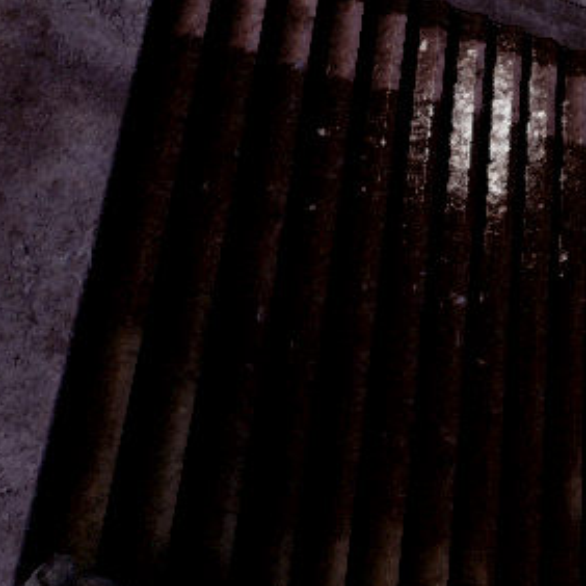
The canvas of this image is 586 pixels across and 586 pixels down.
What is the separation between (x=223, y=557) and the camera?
593 centimetres

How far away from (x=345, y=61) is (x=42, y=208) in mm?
5552

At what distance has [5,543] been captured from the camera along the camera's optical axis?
1.38 meters

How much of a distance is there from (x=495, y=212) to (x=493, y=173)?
0.45 meters

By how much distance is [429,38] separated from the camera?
6.77 meters

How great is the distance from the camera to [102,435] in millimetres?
5742

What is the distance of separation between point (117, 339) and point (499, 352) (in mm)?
3607

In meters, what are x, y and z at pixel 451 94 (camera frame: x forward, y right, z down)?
(6.90, 1.75, -2.19)

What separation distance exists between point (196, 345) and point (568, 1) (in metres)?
6.22

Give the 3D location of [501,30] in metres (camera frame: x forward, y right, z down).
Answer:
(7.10, 2.43, -3.07)

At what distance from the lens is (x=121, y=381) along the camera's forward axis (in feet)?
18.9

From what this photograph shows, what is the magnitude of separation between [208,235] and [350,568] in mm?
3107

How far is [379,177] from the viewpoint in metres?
6.46

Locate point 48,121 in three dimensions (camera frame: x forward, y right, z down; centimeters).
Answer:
(141, -49, -36)

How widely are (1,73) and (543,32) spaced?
817 centimetres

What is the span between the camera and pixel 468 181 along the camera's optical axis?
22.1 ft

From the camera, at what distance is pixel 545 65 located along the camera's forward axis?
23.5 ft

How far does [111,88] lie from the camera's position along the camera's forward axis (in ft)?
4.74
